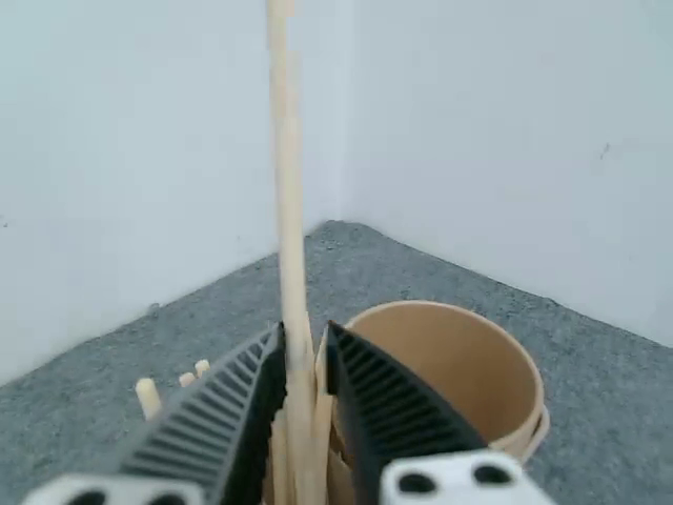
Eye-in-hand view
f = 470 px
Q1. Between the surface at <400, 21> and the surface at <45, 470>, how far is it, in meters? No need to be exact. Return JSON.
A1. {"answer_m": 0.53}

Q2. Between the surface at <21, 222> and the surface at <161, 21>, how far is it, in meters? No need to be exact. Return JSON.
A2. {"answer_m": 0.18}

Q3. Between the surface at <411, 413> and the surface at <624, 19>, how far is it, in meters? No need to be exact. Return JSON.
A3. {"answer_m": 0.47}

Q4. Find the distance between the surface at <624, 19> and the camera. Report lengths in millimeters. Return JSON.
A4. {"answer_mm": 417}

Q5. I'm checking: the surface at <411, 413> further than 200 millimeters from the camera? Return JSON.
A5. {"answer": false}

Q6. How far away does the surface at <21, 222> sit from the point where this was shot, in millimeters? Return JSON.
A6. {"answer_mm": 337}

